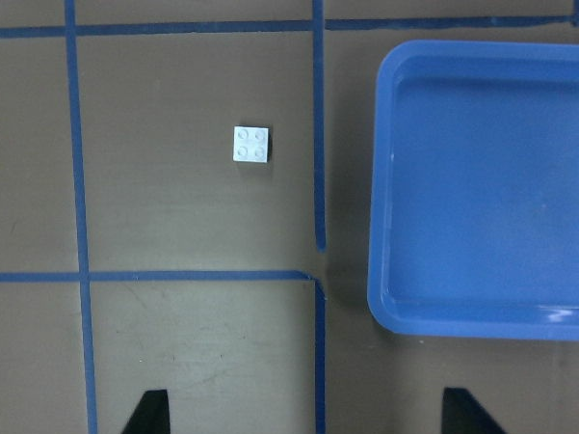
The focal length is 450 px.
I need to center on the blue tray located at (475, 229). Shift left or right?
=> right
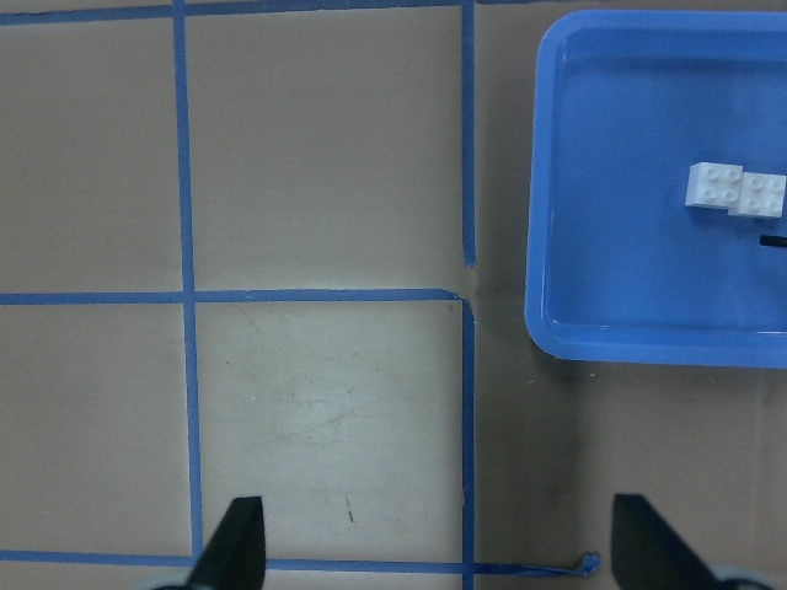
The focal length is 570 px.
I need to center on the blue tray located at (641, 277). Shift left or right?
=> right
